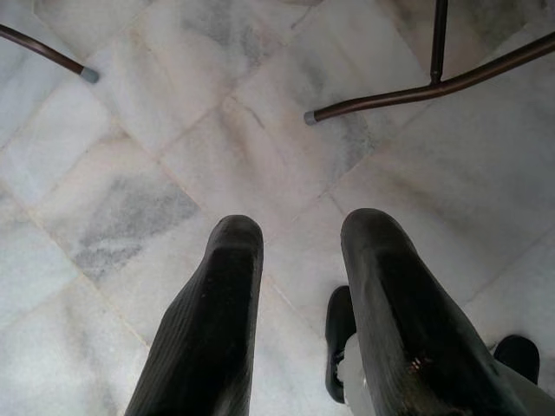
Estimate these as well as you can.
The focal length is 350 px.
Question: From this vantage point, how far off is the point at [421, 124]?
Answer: 0.675 metres.

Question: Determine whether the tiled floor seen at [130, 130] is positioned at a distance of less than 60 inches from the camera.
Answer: Yes.

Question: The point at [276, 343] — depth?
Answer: 0.632 metres.

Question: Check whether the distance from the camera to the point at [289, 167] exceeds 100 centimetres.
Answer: No.

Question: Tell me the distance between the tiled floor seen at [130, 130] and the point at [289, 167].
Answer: 0.325 metres.

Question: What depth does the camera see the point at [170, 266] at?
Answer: 0.660 metres.

